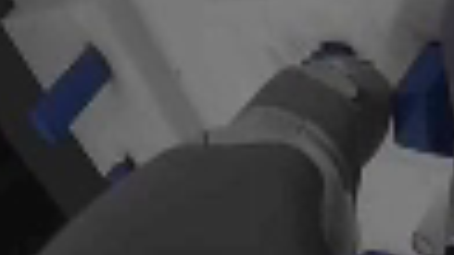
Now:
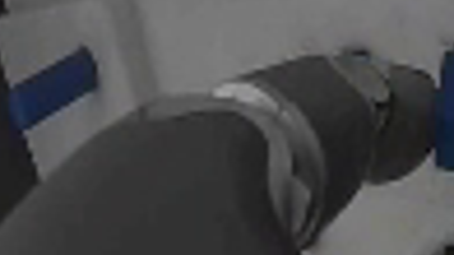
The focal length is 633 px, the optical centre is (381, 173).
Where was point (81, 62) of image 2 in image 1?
[93, 59]
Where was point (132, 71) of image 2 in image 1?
[142, 65]
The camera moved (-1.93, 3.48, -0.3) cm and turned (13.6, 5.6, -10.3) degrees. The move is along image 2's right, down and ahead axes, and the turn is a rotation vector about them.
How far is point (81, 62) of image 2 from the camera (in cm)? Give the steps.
Match in image 1: (93, 59)
Lens distortion: too large to triangulate
Depth by eye ~ 24.9 cm
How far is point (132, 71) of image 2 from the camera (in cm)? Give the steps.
Match in image 1: (142, 65)
Lens distortion: too large to triangulate
Depth by eye ~ 24.4 cm
